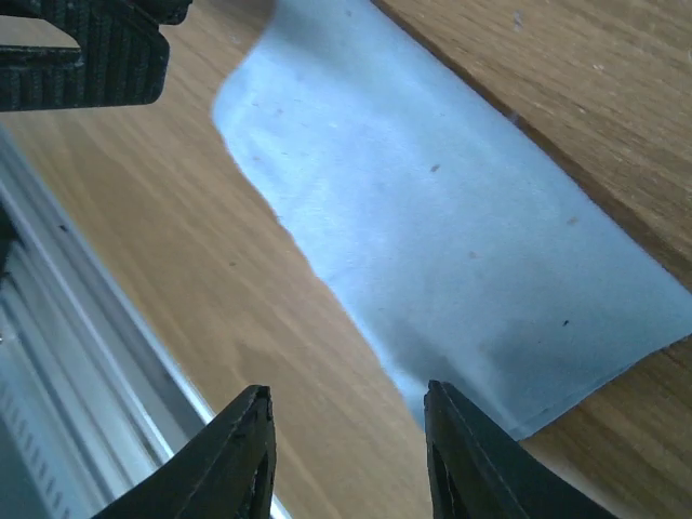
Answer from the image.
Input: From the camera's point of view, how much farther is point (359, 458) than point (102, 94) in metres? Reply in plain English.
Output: Estimated 0.046 m.
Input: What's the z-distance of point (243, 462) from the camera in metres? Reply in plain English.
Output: 0.076 m from the camera.
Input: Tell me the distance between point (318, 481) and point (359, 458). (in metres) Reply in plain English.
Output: My estimate is 0.021 m.
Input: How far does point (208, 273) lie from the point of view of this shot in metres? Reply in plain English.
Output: It's about 0.166 m away.
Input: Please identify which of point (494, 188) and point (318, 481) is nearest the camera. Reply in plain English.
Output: That's point (494, 188).
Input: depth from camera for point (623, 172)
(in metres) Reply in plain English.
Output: 0.091 m or so.
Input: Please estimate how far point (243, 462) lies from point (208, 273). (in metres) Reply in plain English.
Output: About 0.102 m apart.
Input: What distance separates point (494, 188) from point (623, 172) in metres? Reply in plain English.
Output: Estimated: 0.027 m.
